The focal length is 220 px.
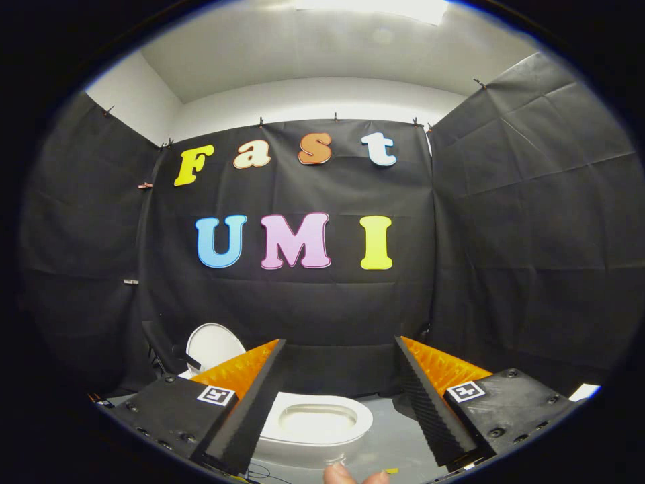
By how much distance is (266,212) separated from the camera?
1.118 m

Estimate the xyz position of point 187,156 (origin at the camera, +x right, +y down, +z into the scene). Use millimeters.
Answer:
(-949, -668, 1164)

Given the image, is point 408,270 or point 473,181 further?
point 408,270

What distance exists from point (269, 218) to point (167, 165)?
0.998 m

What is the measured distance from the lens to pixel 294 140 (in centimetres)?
115.2

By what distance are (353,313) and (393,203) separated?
0.698m

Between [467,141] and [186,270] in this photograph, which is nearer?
[467,141]

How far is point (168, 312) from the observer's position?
1082 millimetres

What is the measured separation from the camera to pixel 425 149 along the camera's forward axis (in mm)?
1113

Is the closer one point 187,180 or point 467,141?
point 467,141

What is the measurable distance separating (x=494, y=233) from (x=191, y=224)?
1570mm

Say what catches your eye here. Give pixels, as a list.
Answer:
- toilet (316, 422)
- white scrap (584, 391)
- floor (390, 444)

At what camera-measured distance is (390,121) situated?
1148 millimetres

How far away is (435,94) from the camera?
1221 mm

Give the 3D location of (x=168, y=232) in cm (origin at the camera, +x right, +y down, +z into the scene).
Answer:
(-99.1, -6.9, 111.9)

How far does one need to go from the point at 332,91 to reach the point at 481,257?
1.586 metres

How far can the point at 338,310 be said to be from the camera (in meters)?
1.055

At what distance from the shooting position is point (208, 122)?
1240 mm
